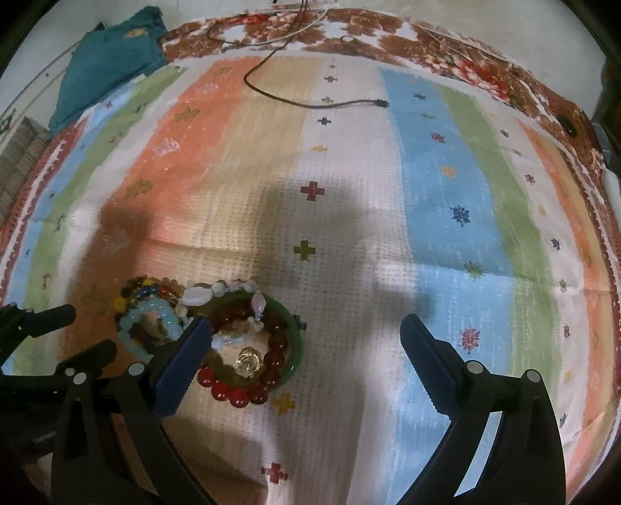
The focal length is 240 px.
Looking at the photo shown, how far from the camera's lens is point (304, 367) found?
0.147 meters

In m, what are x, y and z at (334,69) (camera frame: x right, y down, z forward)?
(0.041, -0.308, 0.309)

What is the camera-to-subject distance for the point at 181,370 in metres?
0.074

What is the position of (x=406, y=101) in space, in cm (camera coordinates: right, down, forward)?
(14.2, -22.4, 27.7)

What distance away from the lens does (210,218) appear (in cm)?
19.1

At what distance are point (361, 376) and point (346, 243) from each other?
97 mm

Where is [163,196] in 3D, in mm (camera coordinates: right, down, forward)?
(-146, -58, 201)

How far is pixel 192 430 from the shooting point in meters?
0.123

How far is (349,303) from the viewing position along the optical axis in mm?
163

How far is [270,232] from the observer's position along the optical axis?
18.5 cm

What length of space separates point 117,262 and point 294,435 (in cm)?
21.2

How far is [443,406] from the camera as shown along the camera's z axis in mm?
61

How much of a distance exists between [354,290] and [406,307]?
0.040 metres

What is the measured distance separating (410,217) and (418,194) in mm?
31

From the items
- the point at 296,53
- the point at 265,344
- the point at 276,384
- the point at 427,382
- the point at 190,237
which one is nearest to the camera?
the point at 427,382

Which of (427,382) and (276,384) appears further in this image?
(276,384)

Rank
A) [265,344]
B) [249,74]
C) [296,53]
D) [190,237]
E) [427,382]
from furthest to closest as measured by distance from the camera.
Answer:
[296,53]
[249,74]
[190,237]
[265,344]
[427,382]

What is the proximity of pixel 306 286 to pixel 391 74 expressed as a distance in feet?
1.304

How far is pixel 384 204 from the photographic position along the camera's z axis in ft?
0.647

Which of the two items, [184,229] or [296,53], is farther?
[296,53]

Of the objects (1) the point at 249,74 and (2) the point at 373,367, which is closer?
(2) the point at 373,367

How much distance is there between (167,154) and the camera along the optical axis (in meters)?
0.227

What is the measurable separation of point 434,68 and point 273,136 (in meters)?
0.444
